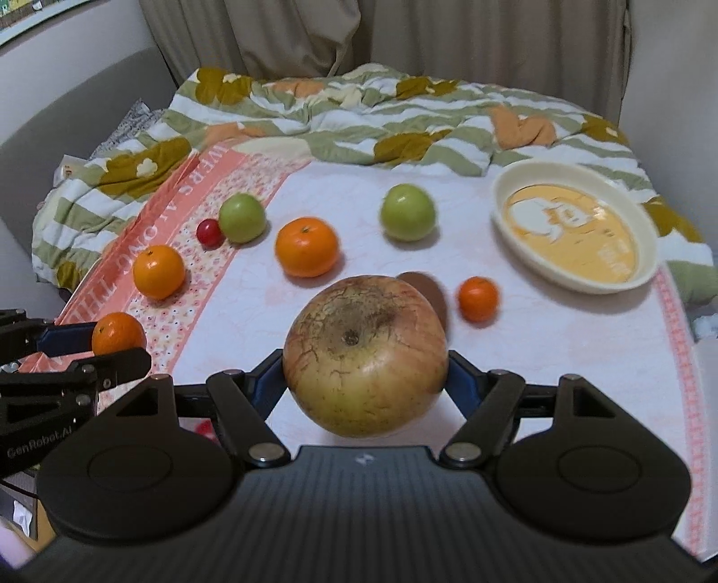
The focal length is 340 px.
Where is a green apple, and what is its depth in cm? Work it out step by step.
Location: (407, 215)
Opposite edges: (382, 204), (435, 222)
Apparent span = sqrt((435 - 382)^2 + (222 - 204)^2) = 56 px
True span ≈ 5.2 cm
Depth = focal length * true span / apparent span = 340 * 5.2 / 56 = 31.6 cm
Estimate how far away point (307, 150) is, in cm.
79.7
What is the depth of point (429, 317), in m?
0.122
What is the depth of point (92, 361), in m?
0.118
